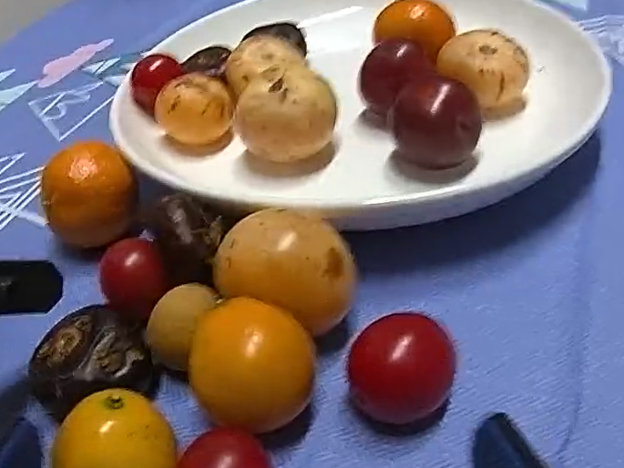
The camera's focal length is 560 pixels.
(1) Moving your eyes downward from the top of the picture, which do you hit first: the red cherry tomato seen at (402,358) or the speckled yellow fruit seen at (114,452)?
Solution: the red cherry tomato
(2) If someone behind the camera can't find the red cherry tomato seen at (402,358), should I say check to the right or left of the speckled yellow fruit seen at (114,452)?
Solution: right
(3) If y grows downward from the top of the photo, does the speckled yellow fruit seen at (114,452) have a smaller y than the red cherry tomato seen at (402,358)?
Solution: no
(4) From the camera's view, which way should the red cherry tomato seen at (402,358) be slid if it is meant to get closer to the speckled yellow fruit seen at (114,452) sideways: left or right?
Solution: left
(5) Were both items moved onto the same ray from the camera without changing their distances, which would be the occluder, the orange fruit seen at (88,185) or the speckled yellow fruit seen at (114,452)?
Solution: the speckled yellow fruit
